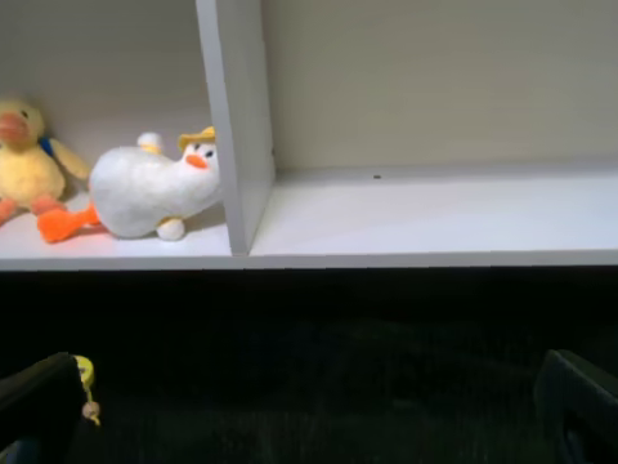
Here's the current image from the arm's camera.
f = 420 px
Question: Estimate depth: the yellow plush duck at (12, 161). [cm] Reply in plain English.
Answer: The z-distance from the camera to the yellow plush duck at (12, 161) is 40.0 cm.

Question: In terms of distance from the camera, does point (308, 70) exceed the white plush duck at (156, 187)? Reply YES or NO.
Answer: YES.

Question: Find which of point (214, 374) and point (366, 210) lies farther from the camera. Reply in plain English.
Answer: Looking at point (214, 374) and point (366, 210), the one further back is point (366, 210).

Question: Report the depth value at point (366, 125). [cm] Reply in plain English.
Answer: The distance between the lens and point (366, 125) is 47.2 cm.

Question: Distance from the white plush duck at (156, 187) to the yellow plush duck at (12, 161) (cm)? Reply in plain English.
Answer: The yellow plush duck at (12, 161) and the white plush duck at (156, 187) sit about 19.3 cm from each other.

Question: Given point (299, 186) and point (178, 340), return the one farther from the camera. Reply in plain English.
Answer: Of point (299, 186) and point (178, 340), the one sitting further away is point (299, 186).

